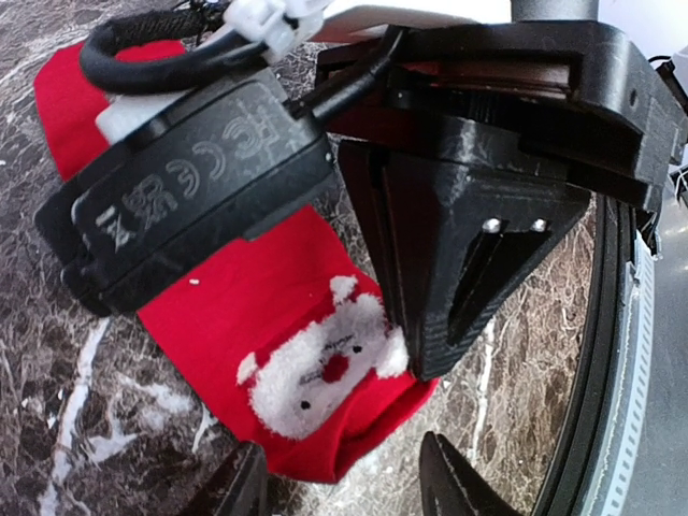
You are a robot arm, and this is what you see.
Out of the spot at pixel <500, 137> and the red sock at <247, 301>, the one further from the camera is the red sock at <247, 301>.
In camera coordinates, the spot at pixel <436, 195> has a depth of 6.9cm.
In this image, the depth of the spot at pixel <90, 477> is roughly 9.2cm.
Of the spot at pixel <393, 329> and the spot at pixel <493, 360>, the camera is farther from the spot at pixel <493, 360>.
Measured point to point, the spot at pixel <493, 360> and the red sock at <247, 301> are 12.7cm apart.
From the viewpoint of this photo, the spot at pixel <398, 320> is 11.0cm away.
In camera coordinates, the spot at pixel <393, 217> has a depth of 8.6cm.
